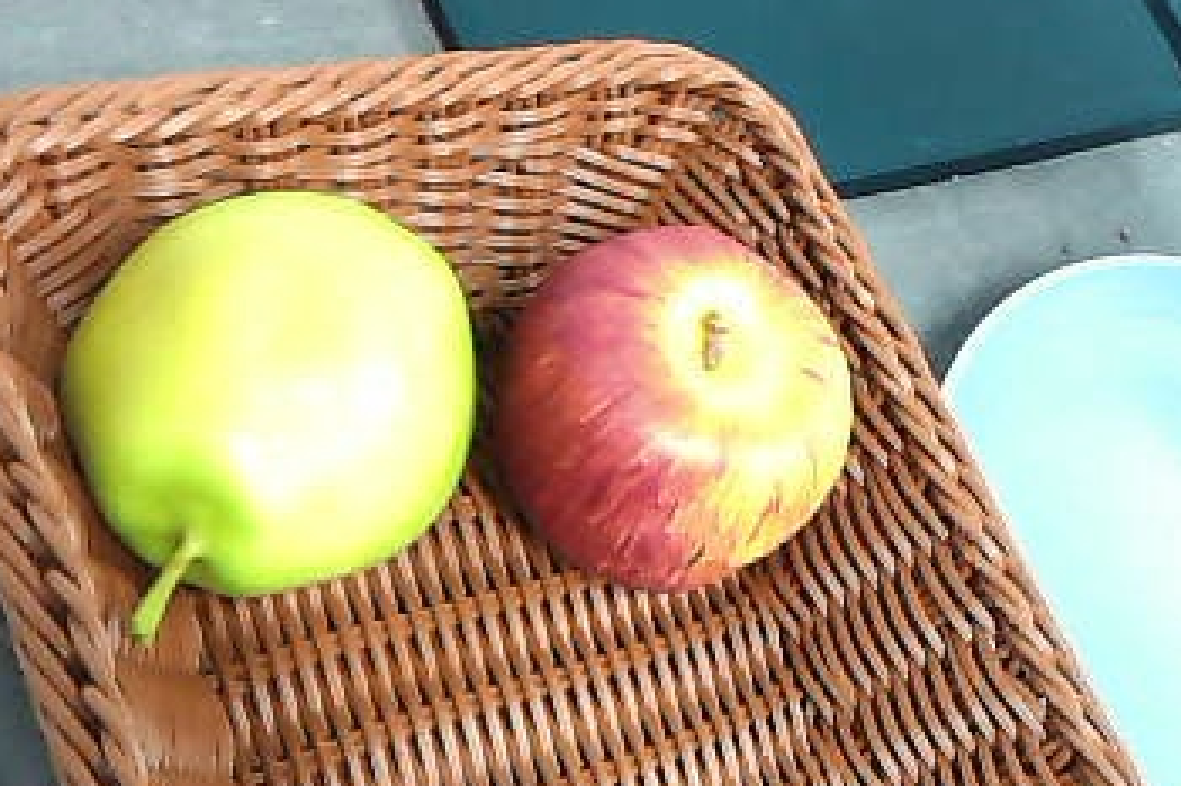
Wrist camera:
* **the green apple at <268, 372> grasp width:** 8cm
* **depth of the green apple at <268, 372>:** 27cm
